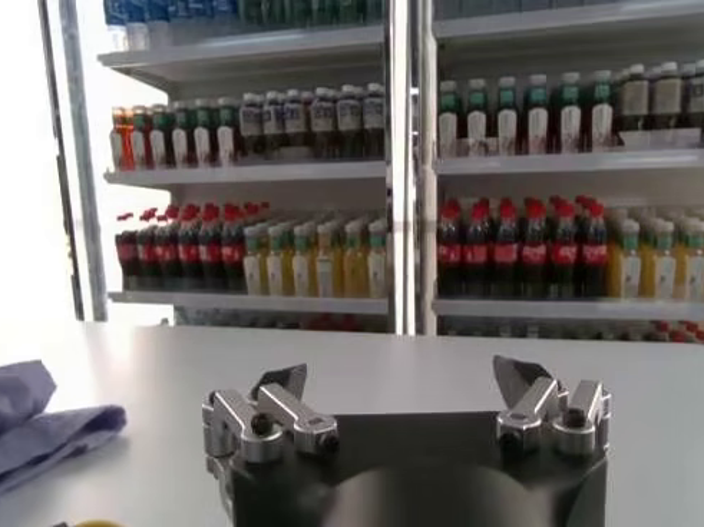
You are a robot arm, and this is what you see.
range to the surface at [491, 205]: 1.5 meters
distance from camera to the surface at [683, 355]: 0.6 meters
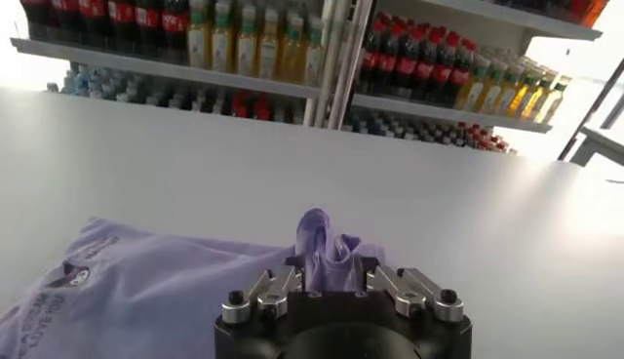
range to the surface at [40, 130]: 0.4 meters
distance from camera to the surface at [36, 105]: 0.5 meters
